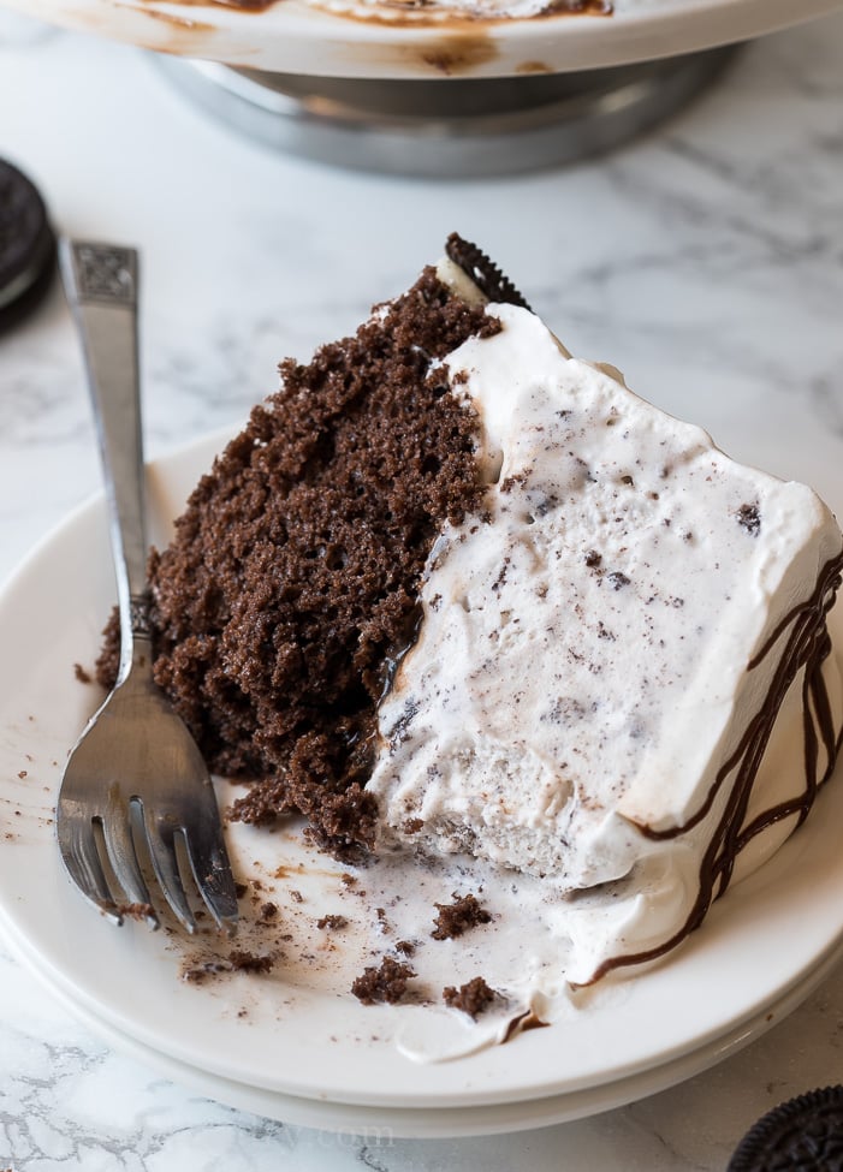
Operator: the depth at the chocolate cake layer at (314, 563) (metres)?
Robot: Depth: 0.50 metres.
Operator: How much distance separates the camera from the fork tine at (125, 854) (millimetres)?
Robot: Estimated at 468 millimetres.
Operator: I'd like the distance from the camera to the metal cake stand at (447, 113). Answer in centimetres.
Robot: Looks like 67 centimetres.
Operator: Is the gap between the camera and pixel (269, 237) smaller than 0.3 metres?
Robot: no
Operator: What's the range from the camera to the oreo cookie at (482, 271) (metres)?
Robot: Roughly 0.51 metres.
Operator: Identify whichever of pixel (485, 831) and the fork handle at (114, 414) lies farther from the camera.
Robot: My answer is the fork handle at (114, 414).
